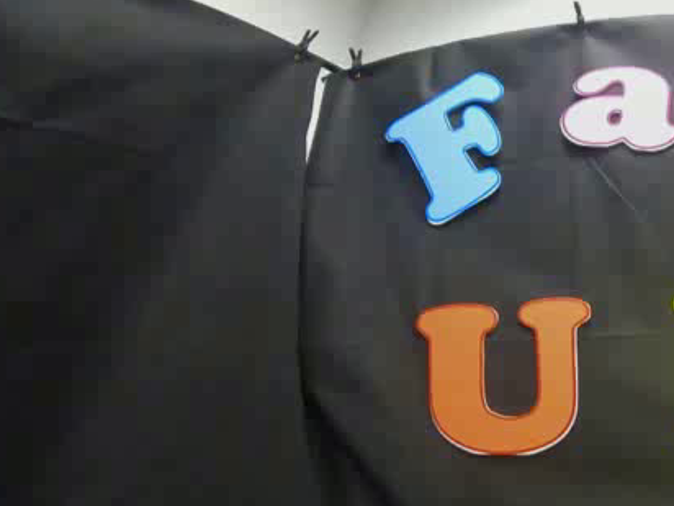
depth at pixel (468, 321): 87.8 centimetres.
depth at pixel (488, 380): 82.9 centimetres.
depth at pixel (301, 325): 102.2 centimetres.
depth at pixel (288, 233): 105.7 centimetres.
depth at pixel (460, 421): 82.9 centimetres.
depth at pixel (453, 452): 82.0 centimetres.
